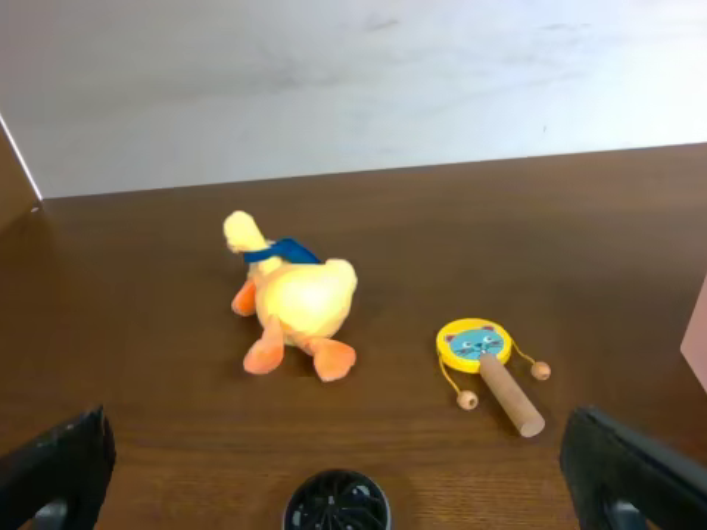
In this picture, how far from the camera is the yellow plush duck at column 295, row 301? Use a full sentence. Answer: Relative to the camera, the yellow plush duck at column 295, row 301 sits at a depth of 13.1in.
depth from camera for the black round disc at column 338, row 505
Use a full sentence. Answer: Along the camera's viewing axis, the black round disc at column 338, row 505 is 9.2in out.
Please report the distance between the lens and the small wooden rattle drum at column 486, row 367. Use a full sentence. Answer: The distance from the camera to the small wooden rattle drum at column 486, row 367 is 12.2in.
Compute the depth of point column 229, row 314 in camera coordinates. Use a full sentence. Answer: Along the camera's viewing axis, point column 229, row 314 is 16.1in out.
How much distance lies between the yellow plush duck at column 295, row 301 and the small wooden rattle drum at column 486, row 367, point to point? Use a full sentence. Answer: Measured point to point, the yellow plush duck at column 295, row 301 and the small wooden rattle drum at column 486, row 367 are 5.3in apart.
whether point column 476, row 233 is farther from the viewer than point column 153, row 390
True or false? Answer: True.
